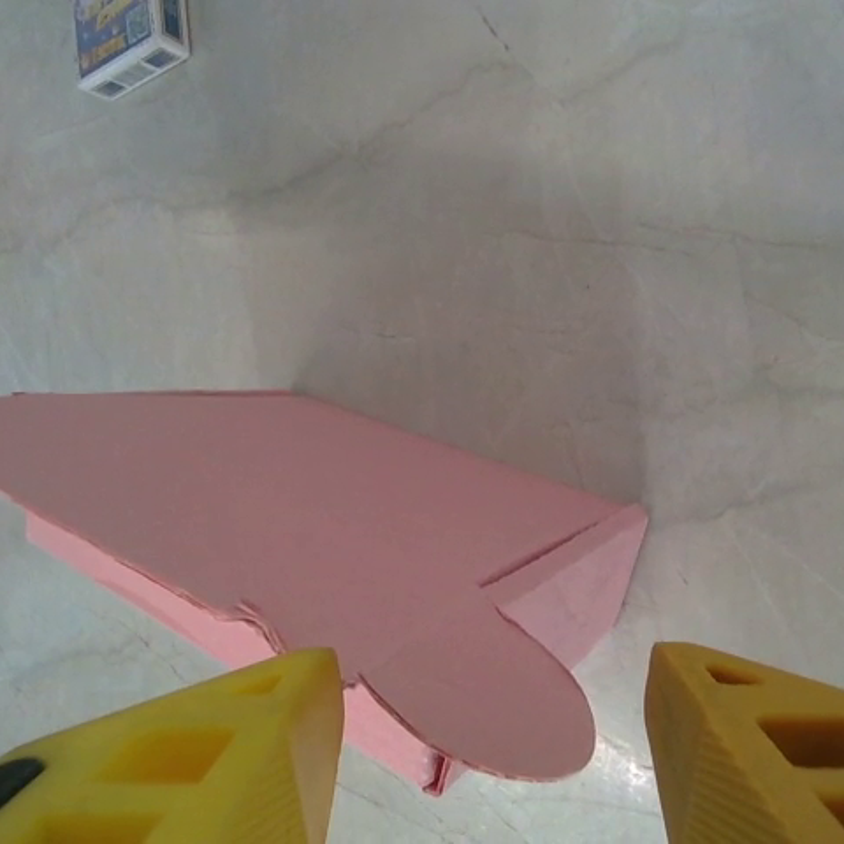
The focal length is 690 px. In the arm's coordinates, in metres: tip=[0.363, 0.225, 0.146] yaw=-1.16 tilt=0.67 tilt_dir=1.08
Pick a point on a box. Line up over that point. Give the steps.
Box: pixel (127, 39)
Where the gripper would land: (683, 556)
Gap right in the picture ≈ -0.236 m
Gap up in the picture ≈ 0.222 m
Picture right, in the arm's axes = (cos(yaw), sin(yaw)) = (cos(-1.16), sin(-1.16)) = (0.399, -0.917)
Picture up, in the arm's axes = (-sin(yaw), cos(yaw)) = (0.917, 0.399)
Move = gap right * picture right + gap up * picture up = -0.236 * (0.399, -0.917) + 0.222 * (0.917, 0.399) = (0.109, 0.305) m
New position = tip + move = (0.363, 0.225) + (0.109, 0.305) = (0.472, 0.530) m
Distance to move = sqrt(0.109^2 + 0.305^2) = 0.324 m
Lined up already (within 0.02 m)? 0.324 >= 0.02, so no
